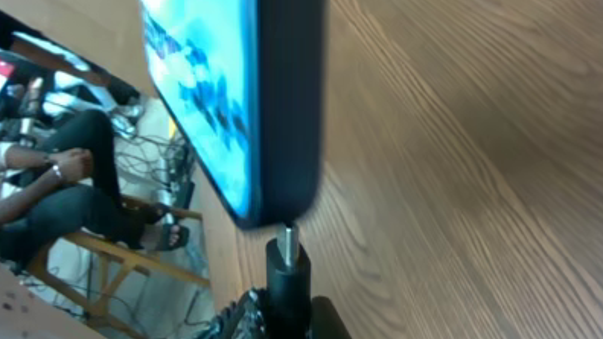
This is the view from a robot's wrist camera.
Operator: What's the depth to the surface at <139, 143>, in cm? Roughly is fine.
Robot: 321 cm.
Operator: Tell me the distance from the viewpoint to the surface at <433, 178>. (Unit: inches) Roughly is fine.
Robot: 21 in.
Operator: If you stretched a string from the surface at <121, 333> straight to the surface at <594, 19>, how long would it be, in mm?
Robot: 2136 mm.
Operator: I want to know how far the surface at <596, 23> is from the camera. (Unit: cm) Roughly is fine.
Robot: 46 cm.
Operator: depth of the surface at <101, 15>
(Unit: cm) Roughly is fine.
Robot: 76 cm.
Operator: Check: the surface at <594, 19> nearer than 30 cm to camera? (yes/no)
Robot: No.
